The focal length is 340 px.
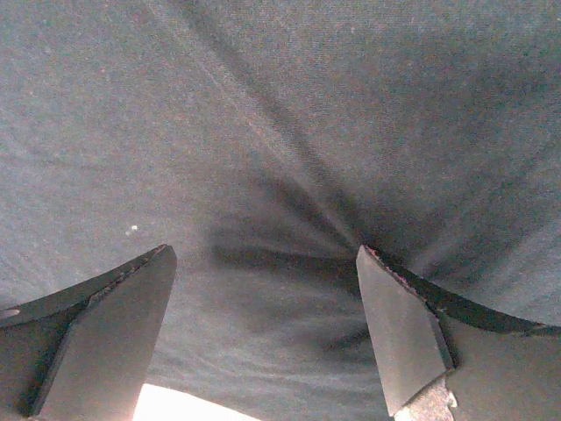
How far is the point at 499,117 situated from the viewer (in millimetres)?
105

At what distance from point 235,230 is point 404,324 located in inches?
3.45

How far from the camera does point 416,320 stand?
88mm

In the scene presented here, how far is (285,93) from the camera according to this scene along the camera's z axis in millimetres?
124

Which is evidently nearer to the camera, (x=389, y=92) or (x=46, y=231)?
(x=389, y=92)

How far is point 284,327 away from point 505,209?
11.3 cm

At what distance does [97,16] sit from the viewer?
0.135 metres

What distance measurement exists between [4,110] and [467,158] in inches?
8.54

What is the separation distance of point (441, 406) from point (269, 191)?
0.095 meters

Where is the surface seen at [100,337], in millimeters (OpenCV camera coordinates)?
(-47, 32, 89)

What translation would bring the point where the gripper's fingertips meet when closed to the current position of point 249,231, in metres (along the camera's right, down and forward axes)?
(-0.008, -0.009, 0.007)

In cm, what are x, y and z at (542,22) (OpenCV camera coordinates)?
(7.1, -5.3, 9.3)

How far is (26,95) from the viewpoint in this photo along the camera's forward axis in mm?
166

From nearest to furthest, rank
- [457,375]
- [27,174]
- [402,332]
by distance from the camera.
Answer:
[457,375], [402,332], [27,174]

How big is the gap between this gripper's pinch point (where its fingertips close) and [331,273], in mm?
30

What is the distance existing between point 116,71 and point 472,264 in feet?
0.536

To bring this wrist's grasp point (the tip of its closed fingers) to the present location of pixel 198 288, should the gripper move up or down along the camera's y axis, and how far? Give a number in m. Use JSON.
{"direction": "down", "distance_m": 0.022}

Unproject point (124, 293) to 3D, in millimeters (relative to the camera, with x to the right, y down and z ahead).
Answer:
(-47, 23, 102)

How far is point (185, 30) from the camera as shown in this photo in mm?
126

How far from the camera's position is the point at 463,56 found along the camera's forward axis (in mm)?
102

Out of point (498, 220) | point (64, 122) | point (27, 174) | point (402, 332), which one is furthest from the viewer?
point (27, 174)

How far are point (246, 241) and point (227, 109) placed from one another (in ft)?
0.196

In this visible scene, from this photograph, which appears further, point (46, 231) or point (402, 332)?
point (46, 231)

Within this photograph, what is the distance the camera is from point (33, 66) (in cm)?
15.7

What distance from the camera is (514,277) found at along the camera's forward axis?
0.413 feet

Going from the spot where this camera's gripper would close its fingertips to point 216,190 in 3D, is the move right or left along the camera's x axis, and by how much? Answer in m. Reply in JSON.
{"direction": "left", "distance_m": 0.023}

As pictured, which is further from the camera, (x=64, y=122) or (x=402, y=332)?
(x=64, y=122)
